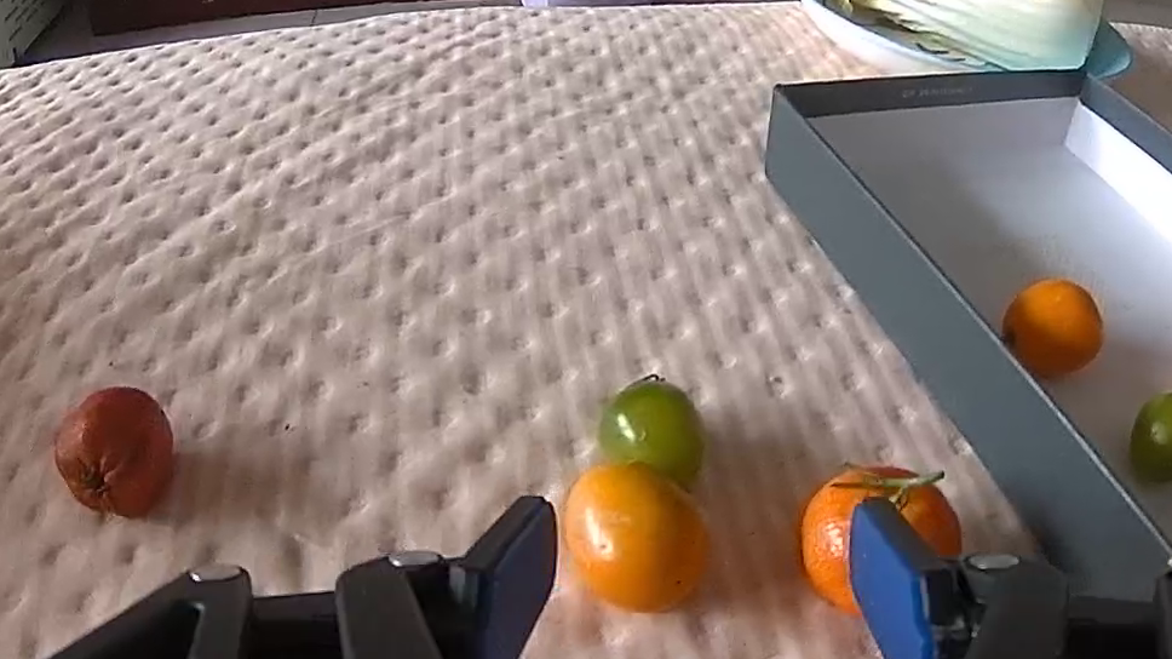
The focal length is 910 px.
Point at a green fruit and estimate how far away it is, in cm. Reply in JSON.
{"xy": [649, 424], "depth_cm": 22.8}
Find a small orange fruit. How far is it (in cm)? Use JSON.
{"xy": [1053, 326], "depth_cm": 26.8}
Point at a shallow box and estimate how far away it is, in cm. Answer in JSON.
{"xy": [946, 194], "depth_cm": 36.4}
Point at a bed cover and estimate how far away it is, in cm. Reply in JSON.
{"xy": [380, 254], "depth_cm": 30.4}
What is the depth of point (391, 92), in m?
0.396
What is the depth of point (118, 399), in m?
0.204
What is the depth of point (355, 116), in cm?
37.9
